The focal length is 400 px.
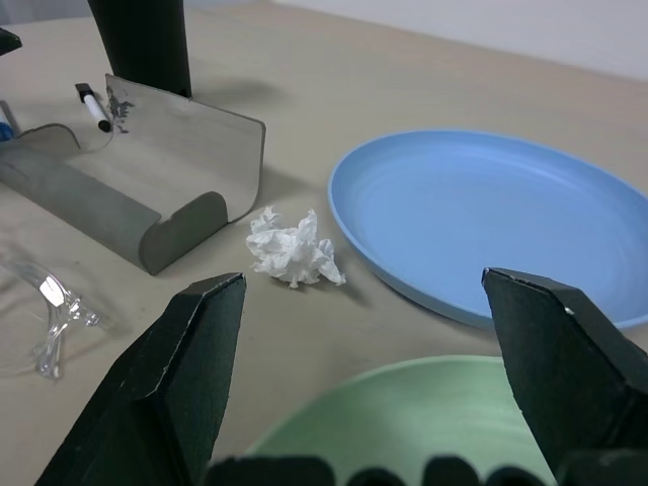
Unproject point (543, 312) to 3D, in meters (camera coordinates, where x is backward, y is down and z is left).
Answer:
(-0.076, 0.013, -0.043)

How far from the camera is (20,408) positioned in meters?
0.144

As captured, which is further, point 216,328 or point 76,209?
point 76,209

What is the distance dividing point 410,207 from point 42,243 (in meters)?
0.206

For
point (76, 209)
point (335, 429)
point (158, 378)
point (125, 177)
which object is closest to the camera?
point (158, 378)

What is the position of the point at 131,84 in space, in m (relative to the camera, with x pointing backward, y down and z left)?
(-0.267, -0.108, 0.126)

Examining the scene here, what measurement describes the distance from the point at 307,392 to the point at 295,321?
0.036 m

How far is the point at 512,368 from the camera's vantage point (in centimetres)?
8.8

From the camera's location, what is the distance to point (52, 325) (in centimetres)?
17.1

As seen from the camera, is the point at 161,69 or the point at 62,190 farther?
the point at 161,69

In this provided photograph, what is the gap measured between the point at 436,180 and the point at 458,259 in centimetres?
7.5

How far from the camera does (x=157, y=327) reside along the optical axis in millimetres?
69

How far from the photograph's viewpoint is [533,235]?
0.776 feet

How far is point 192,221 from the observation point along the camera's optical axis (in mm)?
196

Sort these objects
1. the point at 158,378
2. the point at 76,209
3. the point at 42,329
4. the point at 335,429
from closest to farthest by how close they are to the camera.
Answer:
1. the point at 158,378
2. the point at 335,429
3. the point at 42,329
4. the point at 76,209

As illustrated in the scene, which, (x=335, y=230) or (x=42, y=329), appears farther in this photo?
(x=335, y=230)

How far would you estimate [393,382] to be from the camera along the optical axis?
0.140 m

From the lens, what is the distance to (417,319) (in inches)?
7.19

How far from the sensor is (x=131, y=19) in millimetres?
287

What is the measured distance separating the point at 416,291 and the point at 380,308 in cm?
2.1

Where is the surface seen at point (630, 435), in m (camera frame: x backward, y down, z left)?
(-0.059, 0.028, -0.046)

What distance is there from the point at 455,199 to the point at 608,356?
20.6 cm

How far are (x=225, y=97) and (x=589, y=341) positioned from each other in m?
0.383
